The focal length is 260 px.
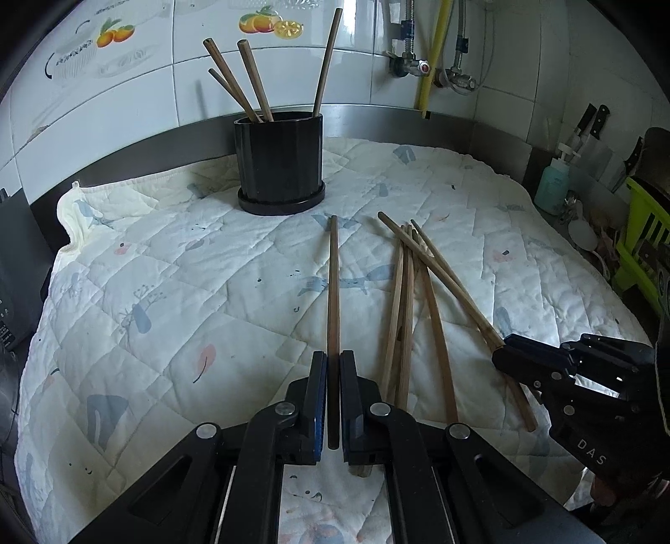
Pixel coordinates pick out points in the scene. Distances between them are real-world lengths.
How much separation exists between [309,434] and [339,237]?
0.208m

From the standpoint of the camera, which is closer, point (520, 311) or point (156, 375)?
point (156, 375)

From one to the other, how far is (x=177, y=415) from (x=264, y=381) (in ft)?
0.203

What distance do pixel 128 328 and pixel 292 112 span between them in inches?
12.47

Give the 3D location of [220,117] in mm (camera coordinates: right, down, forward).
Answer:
(-167, -252, 284)

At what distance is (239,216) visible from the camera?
28.2cm

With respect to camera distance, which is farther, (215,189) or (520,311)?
(215,189)

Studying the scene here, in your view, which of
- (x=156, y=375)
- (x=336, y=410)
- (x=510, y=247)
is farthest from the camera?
(x=510, y=247)

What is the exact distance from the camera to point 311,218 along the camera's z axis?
27.9 centimetres

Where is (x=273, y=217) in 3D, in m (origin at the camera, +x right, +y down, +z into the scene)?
(-0.071, -0.083, 0.281)

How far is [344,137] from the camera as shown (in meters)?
0.388

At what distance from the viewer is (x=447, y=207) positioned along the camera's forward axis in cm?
32.0

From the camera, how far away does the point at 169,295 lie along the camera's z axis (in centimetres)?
19.1

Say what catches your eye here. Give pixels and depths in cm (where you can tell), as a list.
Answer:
- black utensil holder (279, 161): 24.7 cm
- teal soap bottle (553, 180)
- white quilted cloth (168, 293): 19.2 cm
- green rack (636, 215)
- single brown chopstick (333, 293): 18.1 cm

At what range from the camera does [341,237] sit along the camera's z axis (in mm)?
256

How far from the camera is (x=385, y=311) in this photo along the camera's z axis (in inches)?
7.32

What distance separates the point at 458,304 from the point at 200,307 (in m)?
0.205

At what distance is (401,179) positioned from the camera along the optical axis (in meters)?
0.376
